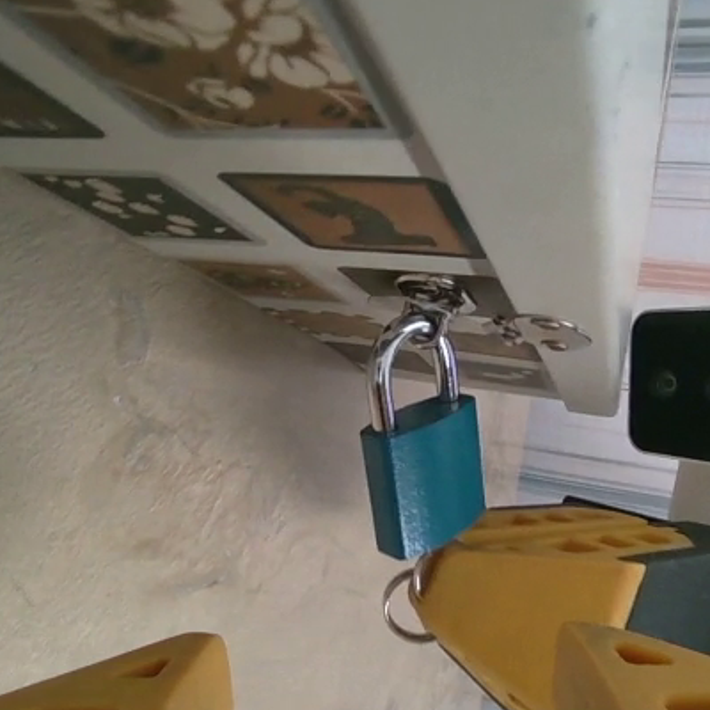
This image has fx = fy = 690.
| hand lateral shift for the small blue padlock at (428, 474) | Right: 0.8 cm |
| the white box at (494, 91) side-to-side offset from the jaws | Right: 0.8 cm |
| the small blue padlock at (428, 474) approach depth from the gripper tips | 3.7 cm |
| vertical gripper jog to the small blue padlock at (428, 474) in wrist frame | Up: 0.6 cm |
